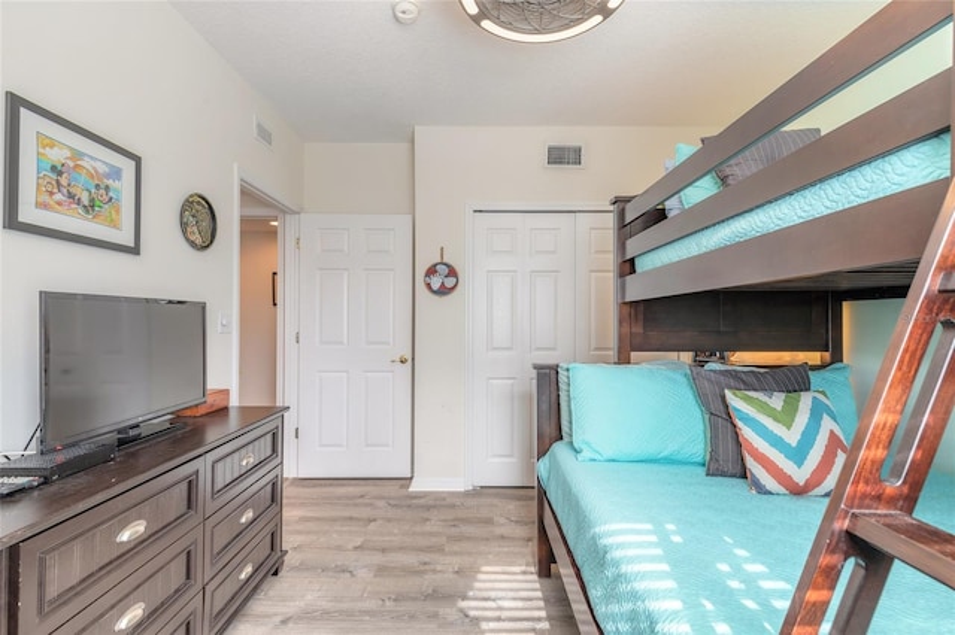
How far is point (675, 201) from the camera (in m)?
1.843
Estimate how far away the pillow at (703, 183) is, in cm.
170.4
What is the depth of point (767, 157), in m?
1.590
